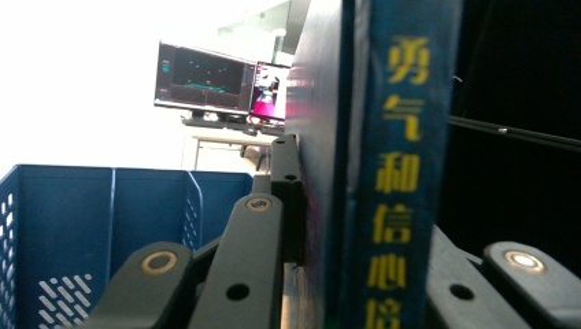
The real-world width of the monitor located at <204, 82> is close to thirty-four centimetres.
The Euclidean distance from the book located at <370, 92> to the monitor located at <204, 82> measures one hundred eighty-two centimetres.
Looking at the monitor located at <204, 82> and the book, the camera sits closer to the book.
